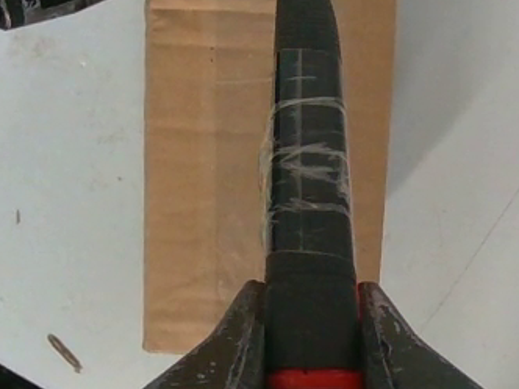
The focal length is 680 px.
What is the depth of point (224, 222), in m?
0.267
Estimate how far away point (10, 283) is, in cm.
38.3
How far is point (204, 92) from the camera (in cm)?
25.5
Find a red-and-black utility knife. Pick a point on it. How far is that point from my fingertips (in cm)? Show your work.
Where the fingertips would meet: pixel (315, 296), depth ≈ 14.9 cm
Red-and-black utility knife: pixel (308, 152), depth ≈ 13.8 cm
Ahead = object depth − fingertip depth = 13.8 − 14.9 = -1.1 cm
Right of the fingertips ≈ -0.1 cm
Down from the fingertips ≈ -3.1 cm
Total distance = √(ahead² + right² + down²) = √((-1.1)² + (-0.1)² + (-3.1)²) = 3.3 cm
